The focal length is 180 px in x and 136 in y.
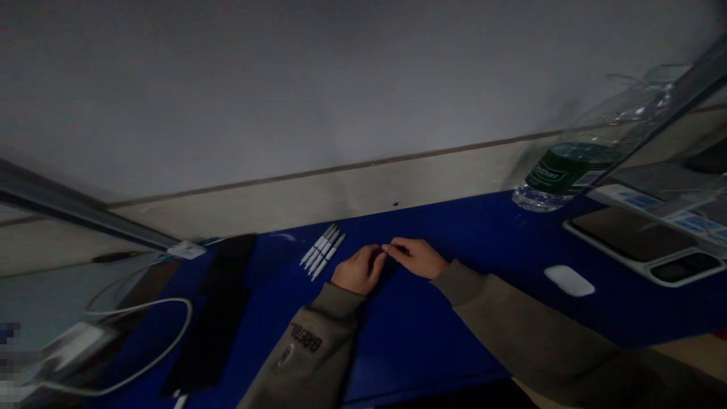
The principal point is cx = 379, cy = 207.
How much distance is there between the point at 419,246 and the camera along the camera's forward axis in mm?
327

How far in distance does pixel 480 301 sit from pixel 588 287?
0.191 metres

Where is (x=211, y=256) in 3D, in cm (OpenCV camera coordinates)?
(-40.9, 15.9, 45.1)

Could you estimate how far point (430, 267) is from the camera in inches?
11.85

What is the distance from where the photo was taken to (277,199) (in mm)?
416

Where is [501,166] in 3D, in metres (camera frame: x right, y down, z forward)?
(0.303, -0.132, 0.457)

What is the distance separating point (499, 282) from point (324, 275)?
0.306m

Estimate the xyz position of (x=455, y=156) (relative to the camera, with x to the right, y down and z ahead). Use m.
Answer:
(0.164, -0.146, 0.399)

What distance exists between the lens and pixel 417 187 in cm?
45.8

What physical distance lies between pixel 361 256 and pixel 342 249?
0.111 m

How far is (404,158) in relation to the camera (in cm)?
37.4

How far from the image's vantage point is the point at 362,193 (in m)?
0.440

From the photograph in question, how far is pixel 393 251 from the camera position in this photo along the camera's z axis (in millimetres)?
329

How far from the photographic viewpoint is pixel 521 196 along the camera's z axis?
45.0 cm

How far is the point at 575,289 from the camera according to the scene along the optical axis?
0.291 metres

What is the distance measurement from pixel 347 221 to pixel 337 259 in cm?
13.7
